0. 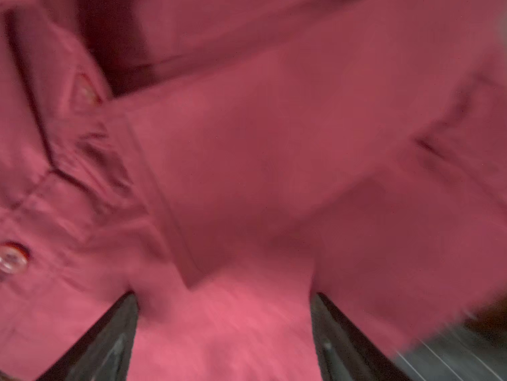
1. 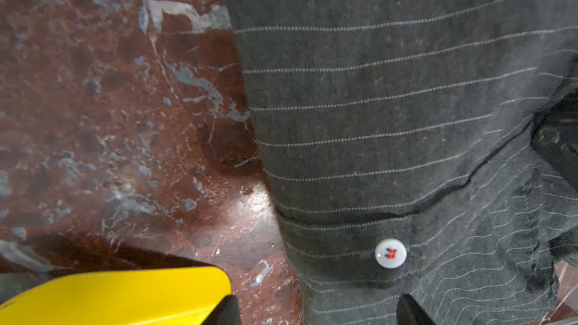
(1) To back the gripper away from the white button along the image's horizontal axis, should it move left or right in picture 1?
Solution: left
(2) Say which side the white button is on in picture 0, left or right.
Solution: left
